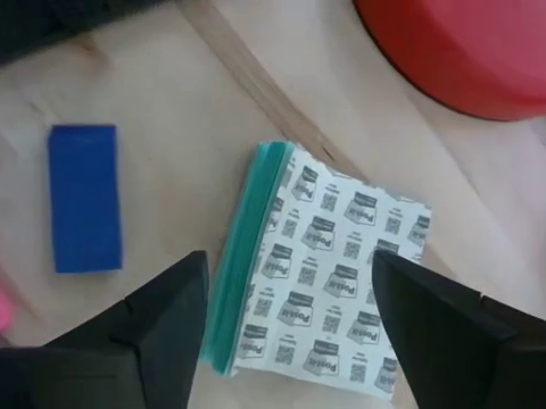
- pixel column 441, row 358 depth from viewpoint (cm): 7.5
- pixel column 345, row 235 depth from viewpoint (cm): 14.1
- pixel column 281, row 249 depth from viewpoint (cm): 13.3
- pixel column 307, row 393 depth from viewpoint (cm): 13.9
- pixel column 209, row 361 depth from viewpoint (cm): 12.8
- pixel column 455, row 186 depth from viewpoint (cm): 16.1
